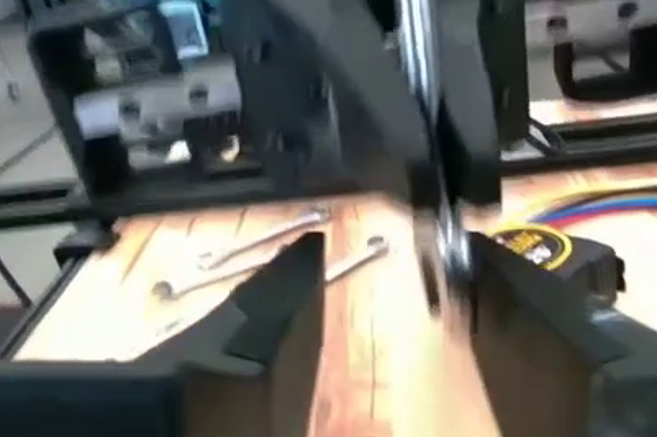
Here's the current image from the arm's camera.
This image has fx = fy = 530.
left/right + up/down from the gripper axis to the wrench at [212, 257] left by 4.9 inches / down by 7.2 inches
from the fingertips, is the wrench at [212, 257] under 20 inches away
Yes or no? yes
